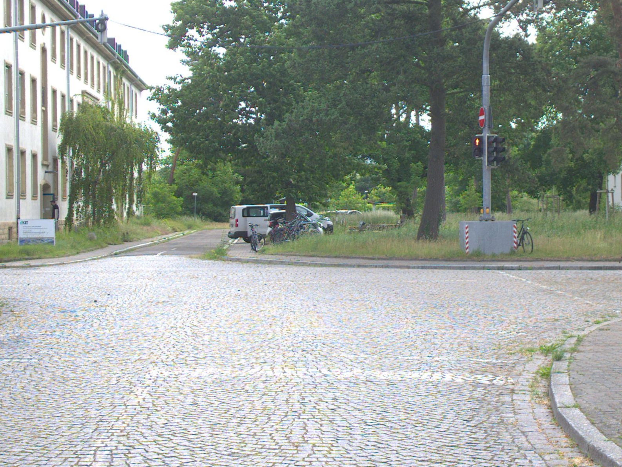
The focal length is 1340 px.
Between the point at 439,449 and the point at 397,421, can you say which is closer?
the point at 439,449

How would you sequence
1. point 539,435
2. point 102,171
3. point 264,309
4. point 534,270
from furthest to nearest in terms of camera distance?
point 102,171 → point 534,270 → point 264,309 → point 539,435

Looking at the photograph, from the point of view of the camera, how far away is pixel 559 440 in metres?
9.34

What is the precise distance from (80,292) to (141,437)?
16587 millimetres

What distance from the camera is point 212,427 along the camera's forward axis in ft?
31.2

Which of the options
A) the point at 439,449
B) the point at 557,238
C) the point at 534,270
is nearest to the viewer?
the point at 439,449

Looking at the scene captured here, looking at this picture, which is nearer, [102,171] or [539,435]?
[539,435]

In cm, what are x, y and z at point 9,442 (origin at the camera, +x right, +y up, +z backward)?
(-201, -138, -893)

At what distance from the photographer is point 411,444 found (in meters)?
8.99

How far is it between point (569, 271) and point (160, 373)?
2014 cm

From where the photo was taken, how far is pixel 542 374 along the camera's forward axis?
42.8 feet

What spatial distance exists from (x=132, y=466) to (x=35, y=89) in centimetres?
5372

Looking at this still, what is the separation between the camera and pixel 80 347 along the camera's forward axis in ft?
50.2

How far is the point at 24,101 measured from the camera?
57236 millimetres

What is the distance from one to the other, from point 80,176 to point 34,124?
1321cm

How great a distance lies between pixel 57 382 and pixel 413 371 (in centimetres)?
338

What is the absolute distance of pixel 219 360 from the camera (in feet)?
44.9

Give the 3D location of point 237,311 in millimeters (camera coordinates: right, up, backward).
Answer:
(-1084, -1140, -19902)

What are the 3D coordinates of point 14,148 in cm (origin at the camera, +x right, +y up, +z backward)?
(-1216, 345, -5496)

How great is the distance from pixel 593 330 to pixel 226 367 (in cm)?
647

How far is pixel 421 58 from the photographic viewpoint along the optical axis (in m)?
44.1

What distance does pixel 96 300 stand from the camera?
74.9 feet

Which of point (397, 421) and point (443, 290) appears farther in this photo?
point (443, 290)
